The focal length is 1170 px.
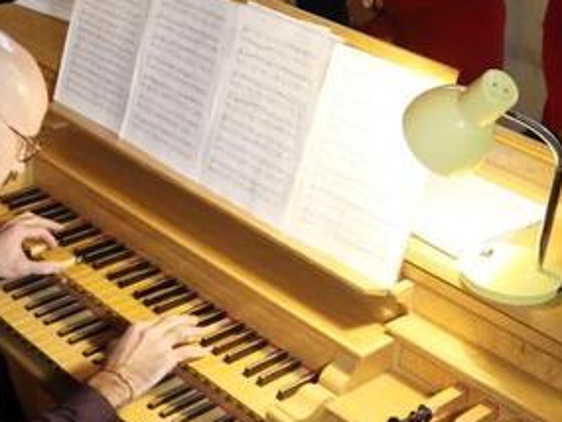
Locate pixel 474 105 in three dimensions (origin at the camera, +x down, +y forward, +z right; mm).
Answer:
(-165, 1843, 299)

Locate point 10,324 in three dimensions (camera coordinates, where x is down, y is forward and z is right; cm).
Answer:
(24, 248, -58)

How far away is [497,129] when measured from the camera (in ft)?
8.84

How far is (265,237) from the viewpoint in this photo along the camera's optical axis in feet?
7.73

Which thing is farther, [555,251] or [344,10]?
[344,10]

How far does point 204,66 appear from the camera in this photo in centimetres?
237

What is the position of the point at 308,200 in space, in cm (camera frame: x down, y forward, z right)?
(-2, 223, 5)

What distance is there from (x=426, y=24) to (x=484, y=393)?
5.79 feet

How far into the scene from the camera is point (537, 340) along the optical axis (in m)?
2.05

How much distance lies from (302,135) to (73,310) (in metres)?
0.69

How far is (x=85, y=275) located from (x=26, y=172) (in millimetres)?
435

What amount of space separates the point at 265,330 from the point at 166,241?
317 mm

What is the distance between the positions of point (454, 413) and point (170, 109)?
841mm

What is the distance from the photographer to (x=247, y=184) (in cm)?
231

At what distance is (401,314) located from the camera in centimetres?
225

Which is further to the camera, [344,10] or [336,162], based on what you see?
[344,10]

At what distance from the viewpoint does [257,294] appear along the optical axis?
234 centimetres

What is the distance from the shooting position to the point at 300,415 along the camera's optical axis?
2102 millimetres

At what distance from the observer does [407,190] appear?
209cm

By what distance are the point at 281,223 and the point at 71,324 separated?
1.80 feet
